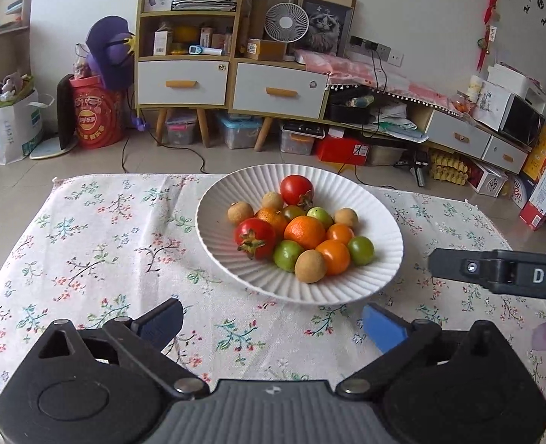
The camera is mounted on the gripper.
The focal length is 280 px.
Q: is the white ribbed plate at (221, 244) closer than 30 cm to the camera
Reply YES or NO.
A: YES
Q: Range to the floral tablecloth at (92, 244)? In cm, please. No need to be exact.
A: about 26 cm
Q: farther from camera: point (264, 28) or point (442, 231)?
A: point (264, 28)
Q: Distance of point (357, 355) relative to the floral tablecloth at (92, 244)? In cm, please. No need to be exact.
A: about 28 cm
Q: Distance of point (306, 310) from the lens? In cm, please. No need to be exact.
A: about 24 cm
Q: Point (357, 355) vs point (431, 130): is the first one nearer the camera? Reply YES or NO.
A: YES
Q: how far away is the white ribbed plate at (221, 244) from point (264, 28)
In cm, please. No need to be exact.
A: about 108 cm
Q: How much farther away does point (449, 71) sit than point (231, 211)? In cm, please. No need to be exact.
A: about 92 cm
